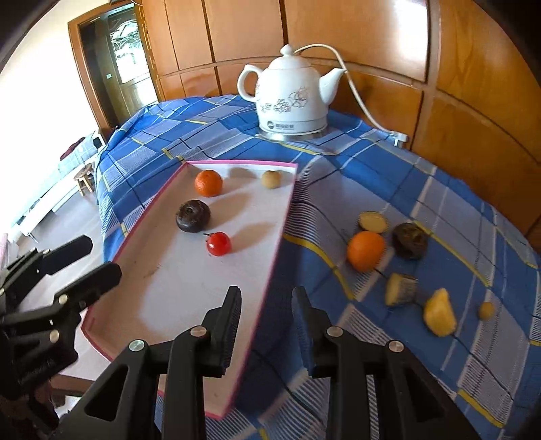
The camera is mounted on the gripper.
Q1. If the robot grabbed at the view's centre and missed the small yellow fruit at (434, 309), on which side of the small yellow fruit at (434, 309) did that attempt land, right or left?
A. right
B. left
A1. B. left

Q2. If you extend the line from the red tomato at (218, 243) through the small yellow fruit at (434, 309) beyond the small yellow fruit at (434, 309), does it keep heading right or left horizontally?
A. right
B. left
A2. A. right

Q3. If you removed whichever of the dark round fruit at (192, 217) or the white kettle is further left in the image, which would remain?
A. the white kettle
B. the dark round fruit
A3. A. the white kettle

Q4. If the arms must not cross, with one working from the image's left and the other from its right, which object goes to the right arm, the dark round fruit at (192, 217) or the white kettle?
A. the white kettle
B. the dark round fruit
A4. A. the white kettle

